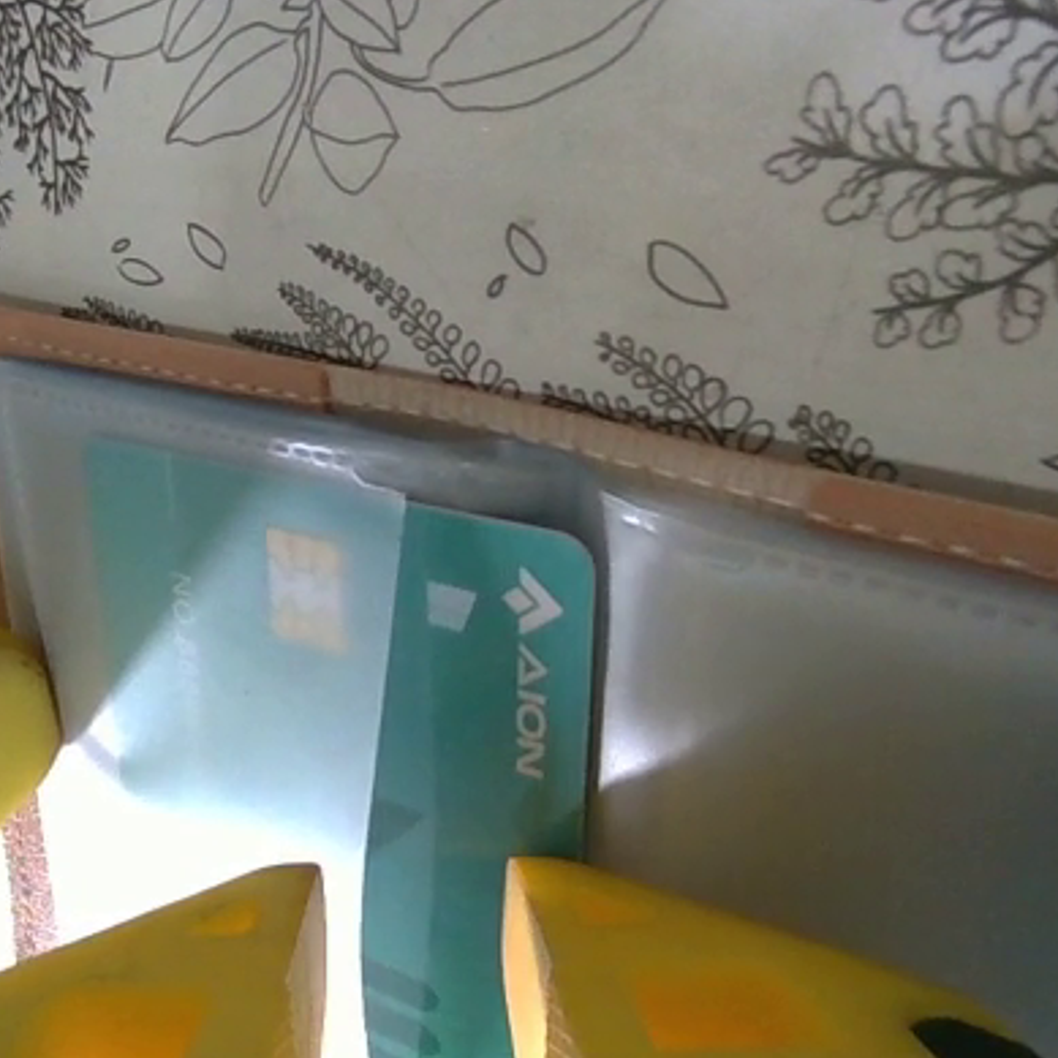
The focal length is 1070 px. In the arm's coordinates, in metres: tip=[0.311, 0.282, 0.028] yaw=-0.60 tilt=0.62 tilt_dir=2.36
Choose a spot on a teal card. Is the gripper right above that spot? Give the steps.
Teal card: at (466, 673)
Going straight down, the gripper lands at: (476, 853)
Gap right in the picture ≈ -0.001 m
Gap up in the picture ≈ 0.019 m
Picture right, in the arm's axes = (cos(yaw), sin(yaw)) = (cos(-0.60), sin(-0.60)) = (0.825, -0.565)
Picture up, in the arm's axes = (-sin(yaw), cos(yaw)) = (0.565, 0.825)
Move = gap right × picture right + gap up × picture up = -0.001 × (0.825, -0.565) + 0.019 × (0.565, 0.825) = (0.010, 0.016) m
Goal = tip + move = (0.311, 0.282) + (0.010, 0.016) = (0.321, 0.298) m
Length of the move = √(0.010² + 0.016²) = 0.019 m
Lined up (within 0.02 m)? 0.019 < 0.02, so yes
